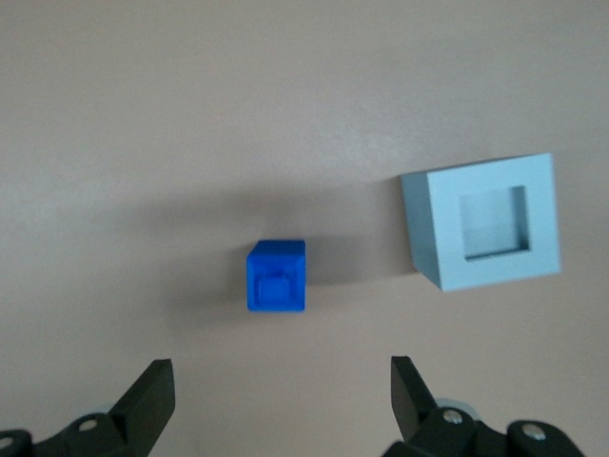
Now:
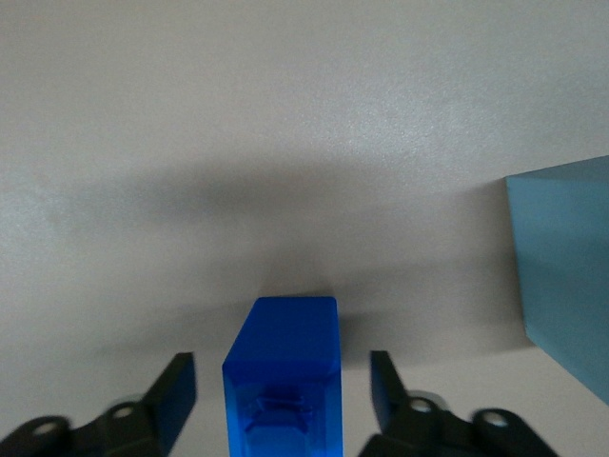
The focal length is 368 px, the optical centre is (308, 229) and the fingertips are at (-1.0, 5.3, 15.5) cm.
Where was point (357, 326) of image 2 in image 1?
[317, 256]
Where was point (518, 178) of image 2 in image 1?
[407, 175]
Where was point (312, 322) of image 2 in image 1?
[291, 246]
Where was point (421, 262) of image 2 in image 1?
[355, 221]
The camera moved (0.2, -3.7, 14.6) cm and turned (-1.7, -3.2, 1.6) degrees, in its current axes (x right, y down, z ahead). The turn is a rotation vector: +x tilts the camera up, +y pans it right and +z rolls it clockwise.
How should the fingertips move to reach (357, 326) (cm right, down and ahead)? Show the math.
Match in image 1: (317, 256)
Lens distortion: small
With the camera's turn undone = (317, 256) rotated by (1.7, 3.2, -1.6) degrees = (338, 245)
Parallax in y = 245 − 326 = -81 px
Pixels from centre = 245 − 229 = 16 px
Depth = (focal length × move down − pixels from centre × move ahead) ÷ parallax = (368 × (-3.7) − 16 × 14.6) ÷ (-81) = (-1361.6 − 233.6) ÷ (-81) = -1595.2 ÷ (-81) = 19.7 cm
Right of the camera = (x − centre x) × depth ÷ focal length = (357 − 308) × 19.7 ÷ 368 = 2.6 cm
Down from the camera = (y − centre y) × depth ÷ focal length = (326 − 229) × 19.7 ÷ 368 = 5.2 cm
From the fingertips = (right, down, depth) − fingertips = (2.6, 5.2, 19.7) − (-1.0, 5.3, 15.5) = (3.6, -0.1, 4.2) cm
Is that point where the fingertips would close? no
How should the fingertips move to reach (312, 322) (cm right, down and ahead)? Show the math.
Match in image 1: (291, 246)
Lens distortion: small
With the camera's turn undone = (291, 246) rotated by (1.7, 3.2, -1.6) degrees = (312, 235)
Parallax in y = 235 − 322 = -87 px
Pixels from centre = 235 − 229 = 6 px
Depth = (focal length × move down − pixels from centre × move ahead) ÷ parallax = (368 × (-3.7) − 6 × 14.6) ÷ (-87) = (-1361.6 − 87.6) ÷ (-87) = -1449.2 ÷ (-87) = 16.7 cm
Right of the camera = (x − centre x) × depth ÷ focal length = (312 − 308) × 16.7 ÷ 368 = 0.2 cm
Down from the camera = (y − centre y) × depth ÷ focal length = (322 − 229) × 16.7 ÷ 368 = 4.2 cm
From the fingertips = (right, down, depth) − fingertips = (0.2, 4.2, 16.7) − (-1.0, 5.3, 15.5) = (1.2, -1.1, 1.2) cm
Is that point where the fingertips would close? maybe
